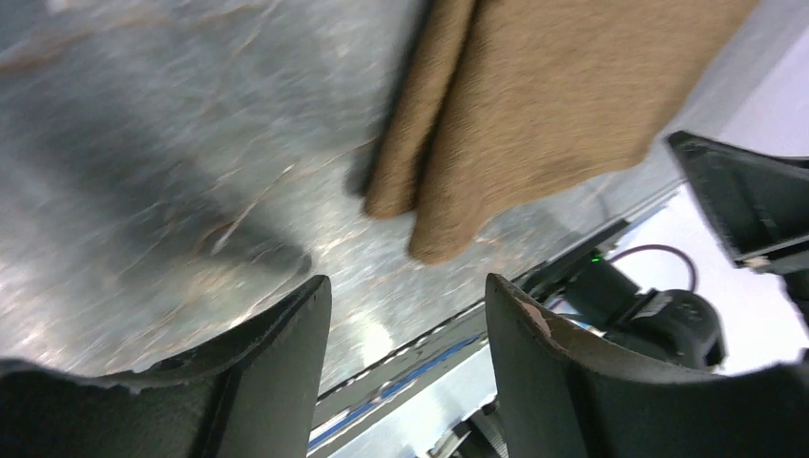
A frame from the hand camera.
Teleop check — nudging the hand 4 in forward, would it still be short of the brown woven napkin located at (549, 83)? No.
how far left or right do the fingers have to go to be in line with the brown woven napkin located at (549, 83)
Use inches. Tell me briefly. 2.2 in to the right.
